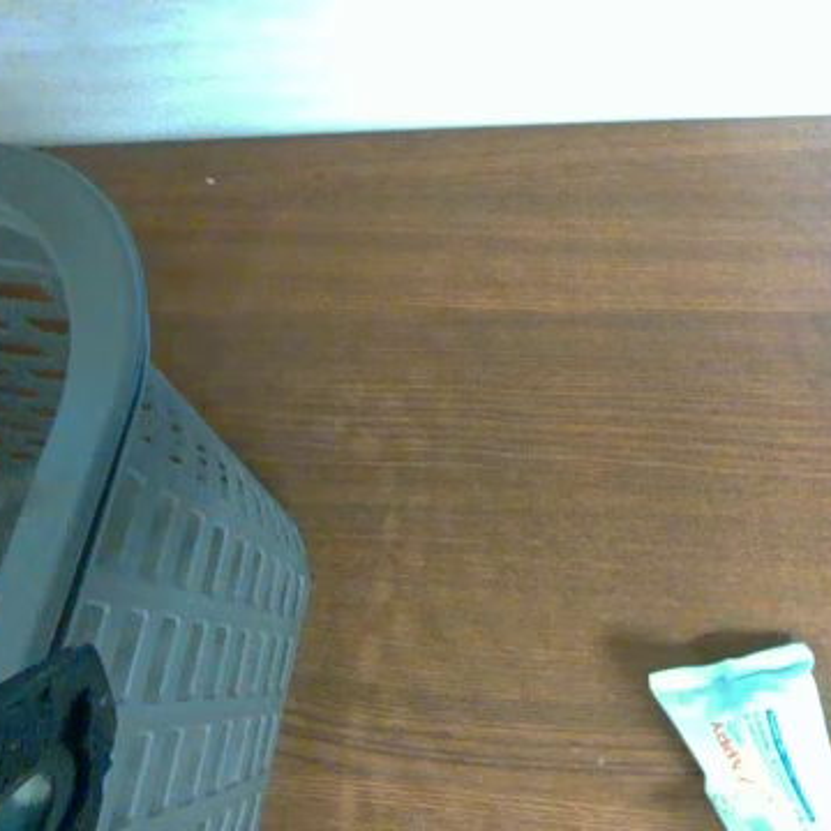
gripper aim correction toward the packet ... Right: 12.4 cm; down: 21.0 cm
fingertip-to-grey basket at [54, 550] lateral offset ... Left: 9.8 cm
